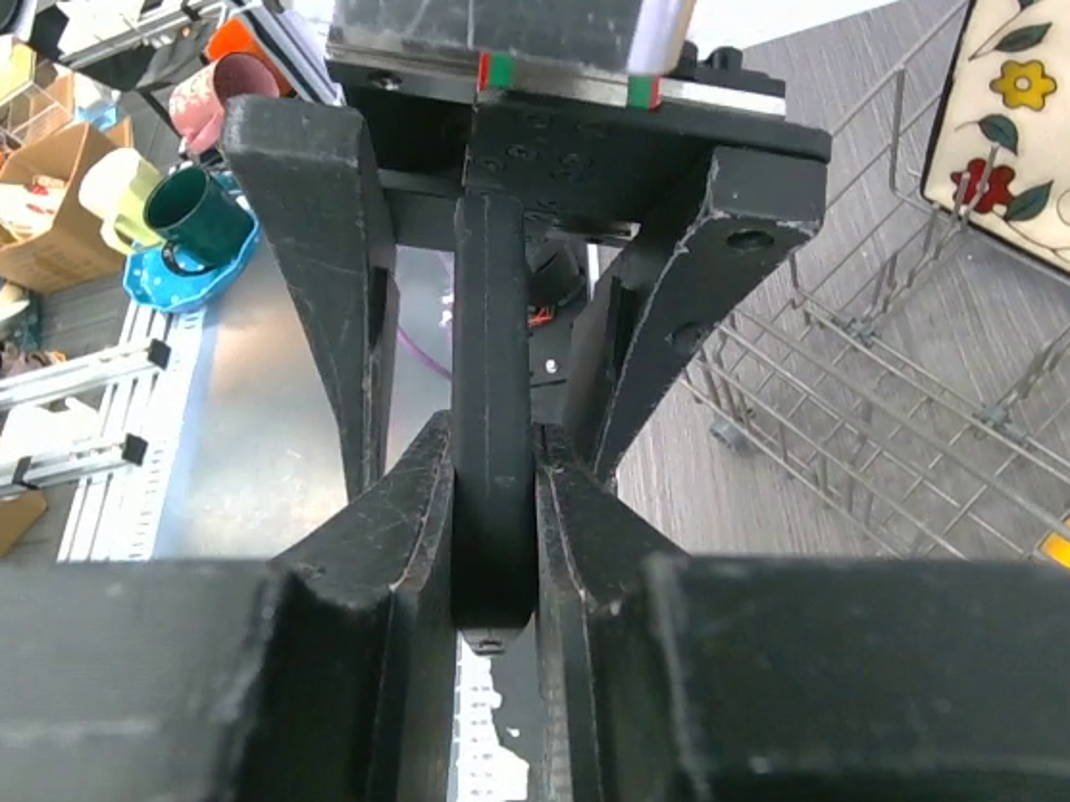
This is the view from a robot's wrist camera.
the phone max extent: 7.5 cm
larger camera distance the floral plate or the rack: the rack
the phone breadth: 1.2 cm
